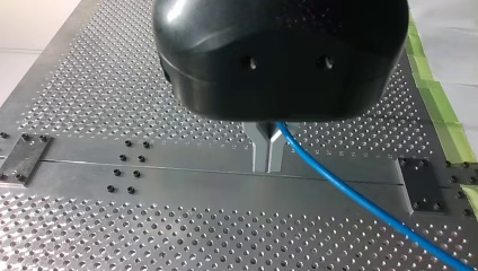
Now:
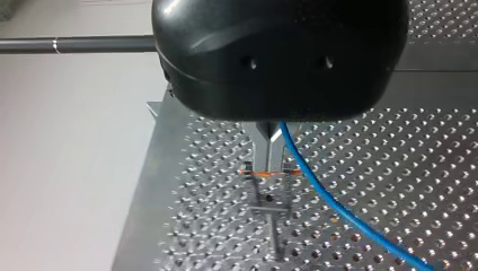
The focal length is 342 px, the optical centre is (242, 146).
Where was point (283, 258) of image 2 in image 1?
out of view
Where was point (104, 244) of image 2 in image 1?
out of view
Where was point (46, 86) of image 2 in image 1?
out of view
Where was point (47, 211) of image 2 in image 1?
out of view
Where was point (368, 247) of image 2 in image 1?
out of view
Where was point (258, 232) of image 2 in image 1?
out of view
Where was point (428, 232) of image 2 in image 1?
out of view
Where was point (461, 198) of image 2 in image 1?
out of view
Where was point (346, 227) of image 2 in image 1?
out of view
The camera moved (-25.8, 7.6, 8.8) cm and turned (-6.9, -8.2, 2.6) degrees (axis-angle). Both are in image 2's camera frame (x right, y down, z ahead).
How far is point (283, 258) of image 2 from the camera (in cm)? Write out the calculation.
In image 1: out of view, so can't triangulate
Estimated depth ≈ 34.9 cm
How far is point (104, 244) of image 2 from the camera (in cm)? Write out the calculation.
In image 1: out of view, so can't triangulate
Estimated depth ≈ 109.0 cm
